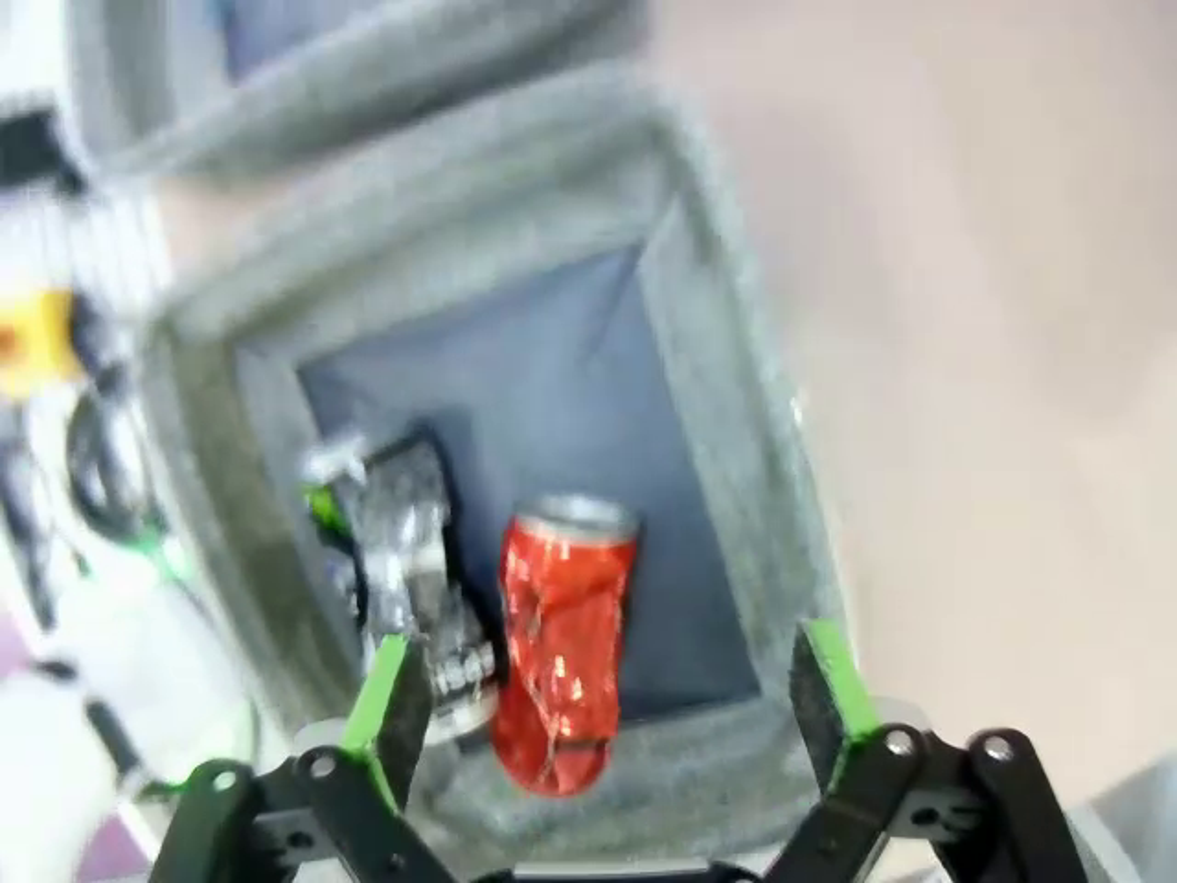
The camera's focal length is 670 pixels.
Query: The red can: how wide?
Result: 47 mm.
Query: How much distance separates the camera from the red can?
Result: 263 mm.
